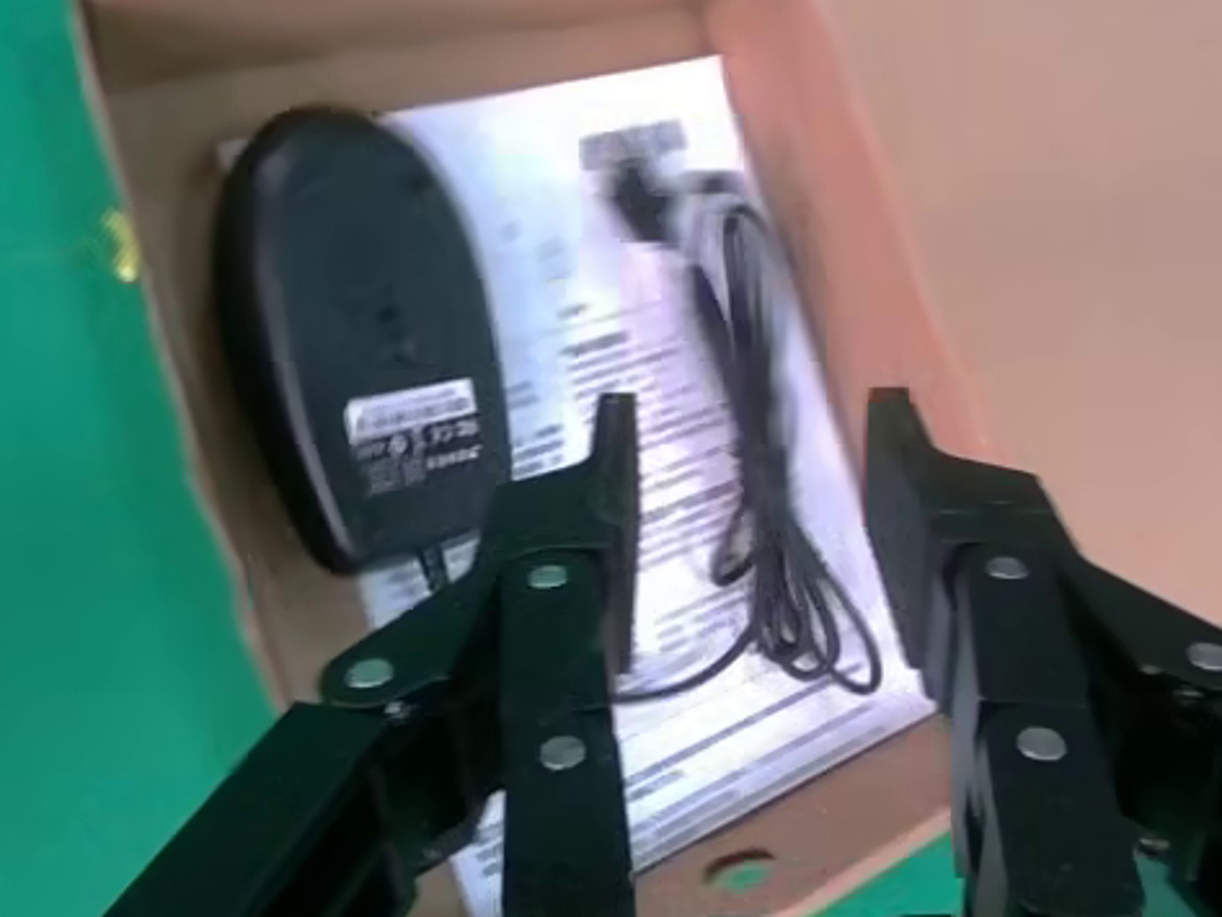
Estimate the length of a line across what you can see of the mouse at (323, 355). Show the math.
Real size ≈ 6.3 cm
Edge pixels: (233, 383), (488, 305)
Size in pixels = √((488 - 233)² + (383 - 305)²) = 267 px
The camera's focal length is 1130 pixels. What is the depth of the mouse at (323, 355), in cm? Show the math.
Distance from the camera = focal length × real size / size in pixels = 1130 × 6.3 / 267 = 26.7 cm
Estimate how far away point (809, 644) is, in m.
0.32
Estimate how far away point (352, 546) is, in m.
0.25
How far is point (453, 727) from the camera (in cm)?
11.4
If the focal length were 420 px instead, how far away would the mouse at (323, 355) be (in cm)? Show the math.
Distance from the camera = focal length × real size / size in pixels = 420 × 6.3 / 267 = 9.9 cm
